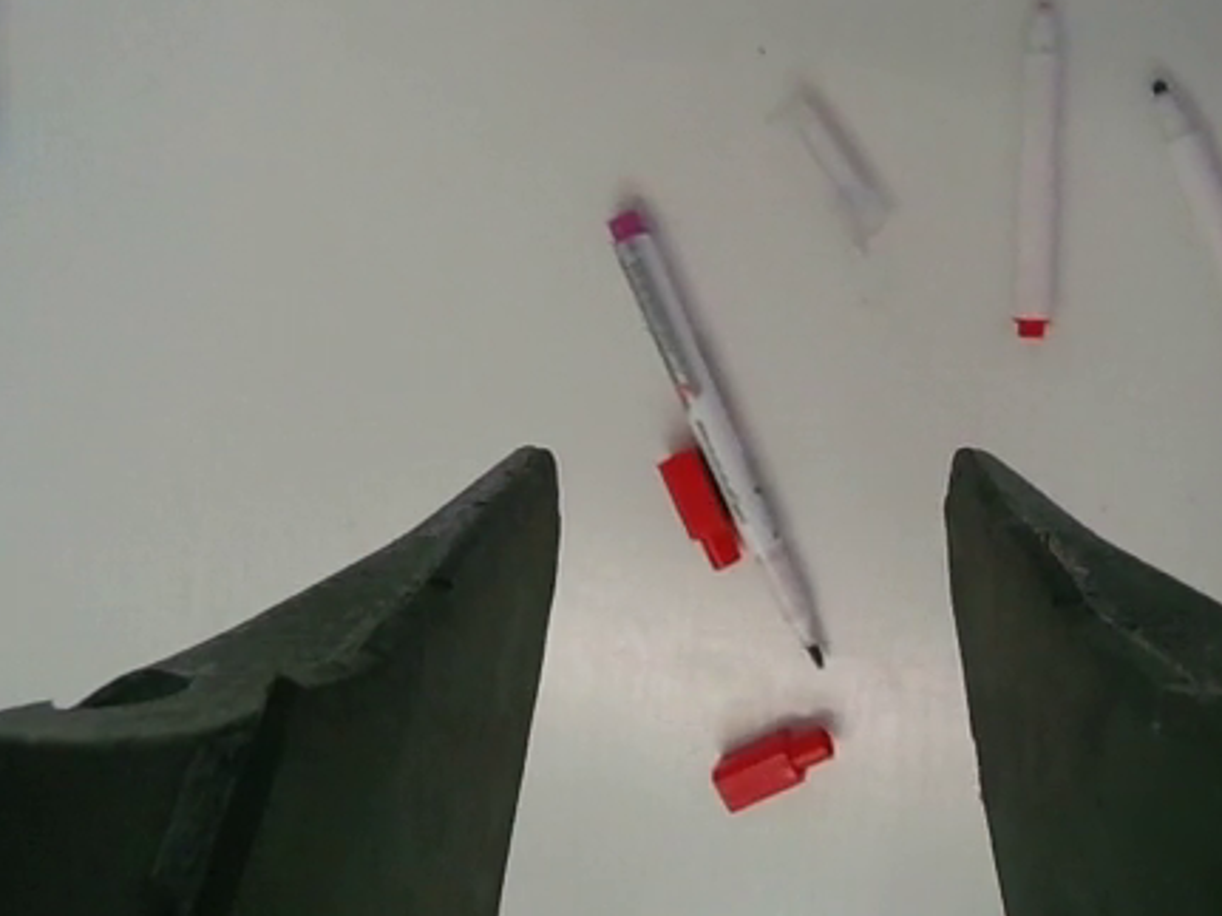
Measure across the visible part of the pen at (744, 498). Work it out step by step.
True size ≈ 13.6 cm
Opposite edges: (620, 213), (817, 665)
Apparent size = √((817 − 620)² + (665 − 213)²) = 493 px
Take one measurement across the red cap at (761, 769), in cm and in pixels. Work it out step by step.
True size ≈ 3.6 cm
Opposite edges: (717, 790), (830, 737)
Apparent size = √((830 − 717)² + (790 − 737)²) = 125 px
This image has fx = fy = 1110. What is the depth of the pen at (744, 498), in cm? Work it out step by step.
Distance = focal length × true size ÷ apparent size = 1110 × 13.6 ÷ 493 = 30.6 cm
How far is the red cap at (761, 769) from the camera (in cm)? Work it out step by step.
Distance = focal length × true size ÷ apparent size = 1110 × 3.6 ÷ 125 = 32.0 cm
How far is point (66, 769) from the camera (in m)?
0.044
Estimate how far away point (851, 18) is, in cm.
29.2
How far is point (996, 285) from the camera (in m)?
0.290
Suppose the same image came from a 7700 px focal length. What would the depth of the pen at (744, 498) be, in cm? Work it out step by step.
Distance = focal length × true size ÷ apparent size = 7700 × 13.6 ÷ 493 = 212.4 cm
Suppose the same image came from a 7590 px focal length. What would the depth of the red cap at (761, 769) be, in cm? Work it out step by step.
Distance = focal length × true size ÷ apparent size = 7590 × 3.6 ÷ 125 = 218.6 cm
